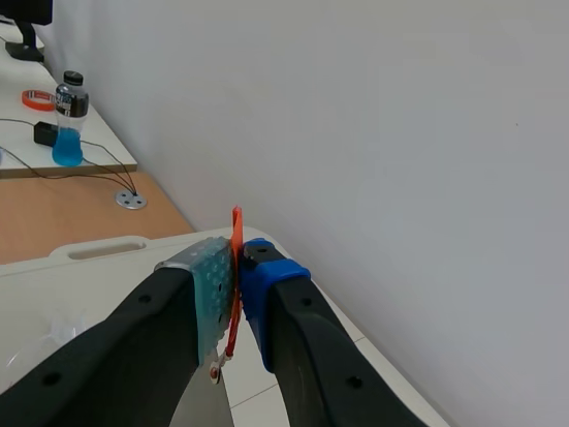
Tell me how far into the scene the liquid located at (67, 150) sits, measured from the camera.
99.7 centimeters
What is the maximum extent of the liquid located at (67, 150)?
9.1 centimeters
